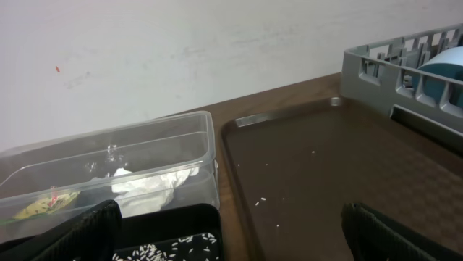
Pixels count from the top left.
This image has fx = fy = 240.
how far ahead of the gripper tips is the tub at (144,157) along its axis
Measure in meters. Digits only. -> 0.254
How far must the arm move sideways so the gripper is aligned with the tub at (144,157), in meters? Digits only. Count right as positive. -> -0.144
